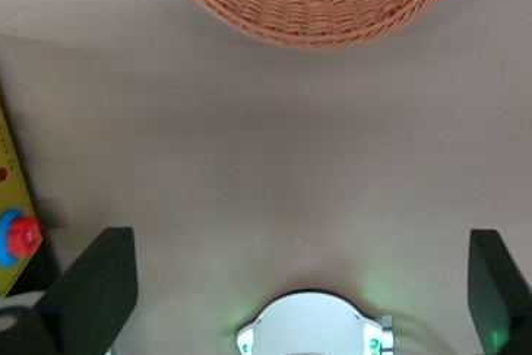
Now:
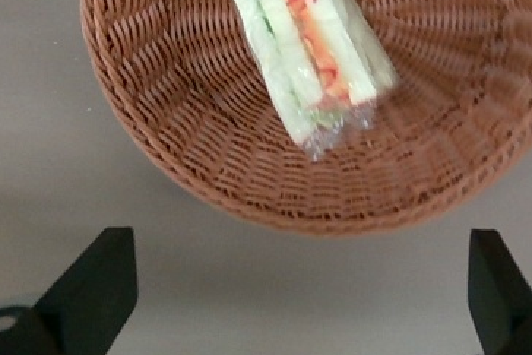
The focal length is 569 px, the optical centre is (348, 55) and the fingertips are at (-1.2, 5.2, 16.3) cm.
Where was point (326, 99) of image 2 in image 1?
out of view
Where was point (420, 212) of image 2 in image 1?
[390, 23]
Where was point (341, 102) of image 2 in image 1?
out of view
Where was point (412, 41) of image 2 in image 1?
out of view
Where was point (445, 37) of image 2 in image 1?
out of view
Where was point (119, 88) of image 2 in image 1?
out of view
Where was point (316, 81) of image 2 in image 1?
out of view
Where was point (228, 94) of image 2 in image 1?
out of view
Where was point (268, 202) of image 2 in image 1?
[280, 26]
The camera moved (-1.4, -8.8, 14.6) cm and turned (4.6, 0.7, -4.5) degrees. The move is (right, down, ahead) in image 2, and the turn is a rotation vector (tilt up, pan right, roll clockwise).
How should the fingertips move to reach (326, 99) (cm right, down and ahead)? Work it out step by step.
In image 1: out of view, so can't triangulate
Depth by eye ≈ 26.6 cm
Right of the camera = (x - centre x) * depth / focal length = (326 - 348) * 26.6 / 569 = -1.0 cm
Down from the camera = (y - centre y) * depth / focal length = (99 - 55) * 26.6 / 569 = 2.1 cm
From the fingertips = (right, down, depth) - fingertips = (-1.0, 2.1, 26.6) - (-1.2, 5.2, 16.3) = (0.2, -3.1, 10.3) cm
Is that point where the fingertips would close? no
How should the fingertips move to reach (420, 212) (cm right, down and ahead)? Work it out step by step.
In image 1: (390, 23)
Lens distortion: small
Corrected for the turn = (390, 23) rotated by (-4.6, -0.7, 4.5) degrees = (384, 72)
Parallax in y = 72 - 212 = -140 px
Pixels from centre = 72 - 55 = 17 px
Depth = (focal length * move down - pixels from centre * move ahead) / parallax = (569 * (-8.8) - 17 * 14.6) / (-140) = (-5007.2 - 248.2) / (-140) = -5255.4 / (-140) = 37.5 cm
Right of the camera = (x - centre x) * depth / focal length = (420 - 348) * 37.5 / 569 = 4.7 cm
Down from the camera = (y - centre y) * depth / focal length = (212 - 55) * 37.5 / 569 = 10.3 cm
From the fingertips = (right, down, depth) - fingertips = (4.7, 10.3, 37.5) - (-1.2, 5.2, 16.3) = (5.9, 5.1, 21.2) cm
Is that point where the fingertips would close? no
